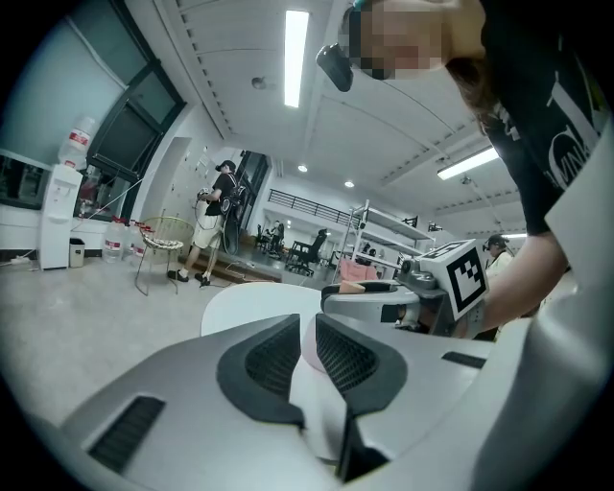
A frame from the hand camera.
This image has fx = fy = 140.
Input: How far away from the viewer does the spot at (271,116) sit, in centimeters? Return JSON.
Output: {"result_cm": 202.3}
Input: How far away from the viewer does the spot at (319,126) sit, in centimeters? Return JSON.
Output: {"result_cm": 205.7}
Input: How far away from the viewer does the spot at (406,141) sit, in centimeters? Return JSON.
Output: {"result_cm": 174.1}
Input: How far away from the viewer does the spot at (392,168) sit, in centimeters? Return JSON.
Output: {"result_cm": 249.4}
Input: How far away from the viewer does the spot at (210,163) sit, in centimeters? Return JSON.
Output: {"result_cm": 204.1}
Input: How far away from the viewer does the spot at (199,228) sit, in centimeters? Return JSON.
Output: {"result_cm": 160.8}
